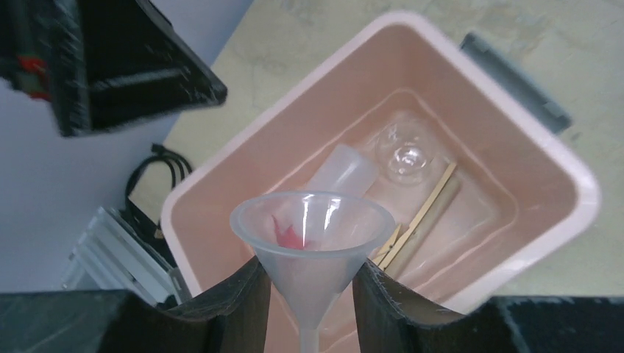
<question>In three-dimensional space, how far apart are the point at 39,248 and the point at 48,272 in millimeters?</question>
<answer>54 millimeters</answer>
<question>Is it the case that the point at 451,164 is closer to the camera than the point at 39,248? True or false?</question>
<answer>true</answer>
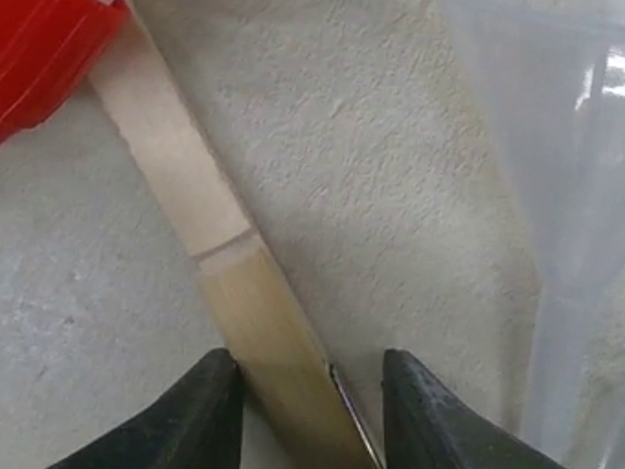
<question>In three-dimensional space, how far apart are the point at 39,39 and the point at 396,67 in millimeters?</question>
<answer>64 millimeters</answer>
